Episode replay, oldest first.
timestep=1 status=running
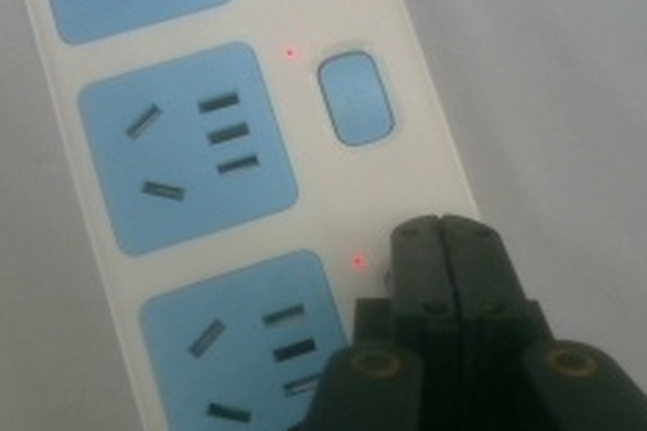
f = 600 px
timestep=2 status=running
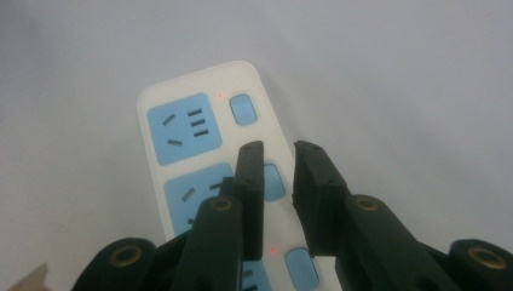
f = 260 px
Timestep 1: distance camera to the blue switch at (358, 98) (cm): 11.7
